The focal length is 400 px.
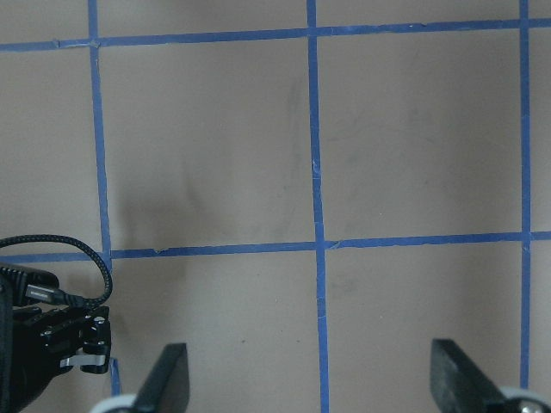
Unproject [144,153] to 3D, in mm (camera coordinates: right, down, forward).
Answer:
(-151, -60, 454)

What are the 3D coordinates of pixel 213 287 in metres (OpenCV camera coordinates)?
(-0.075, 0.095, 0.465)

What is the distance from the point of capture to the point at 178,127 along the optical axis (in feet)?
1.48

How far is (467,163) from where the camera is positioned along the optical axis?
45.5cm

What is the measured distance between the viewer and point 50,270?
1.522 ft

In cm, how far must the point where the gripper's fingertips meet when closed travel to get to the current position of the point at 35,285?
26.5

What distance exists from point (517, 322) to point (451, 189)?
17.7 centimetres

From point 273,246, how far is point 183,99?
19.5 centimetres

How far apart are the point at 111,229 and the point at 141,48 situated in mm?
207

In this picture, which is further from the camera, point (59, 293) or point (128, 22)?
point (128, 22)

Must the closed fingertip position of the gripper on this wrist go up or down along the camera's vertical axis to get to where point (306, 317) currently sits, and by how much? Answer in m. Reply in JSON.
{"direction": "down", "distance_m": 0.073}

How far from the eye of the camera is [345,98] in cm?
45.0

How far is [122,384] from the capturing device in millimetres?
474

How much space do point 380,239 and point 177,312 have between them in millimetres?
250

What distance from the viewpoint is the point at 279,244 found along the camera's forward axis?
0.46 m

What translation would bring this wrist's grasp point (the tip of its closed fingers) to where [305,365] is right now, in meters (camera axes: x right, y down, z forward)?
(0.021, 0.130, 0.312)

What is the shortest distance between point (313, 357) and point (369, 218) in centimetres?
17.7

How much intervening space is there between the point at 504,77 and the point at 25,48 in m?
0.54

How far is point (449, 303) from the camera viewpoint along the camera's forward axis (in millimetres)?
467

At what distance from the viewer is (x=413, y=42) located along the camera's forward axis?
445 mm

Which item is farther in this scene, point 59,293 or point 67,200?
point 67,200

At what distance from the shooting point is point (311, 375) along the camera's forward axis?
473mm

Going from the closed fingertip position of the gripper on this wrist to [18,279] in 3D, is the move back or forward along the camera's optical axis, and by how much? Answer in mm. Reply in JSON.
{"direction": "forward", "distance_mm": 151}

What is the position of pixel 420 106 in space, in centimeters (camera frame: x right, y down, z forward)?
(16.1, -11.3, 45.0)
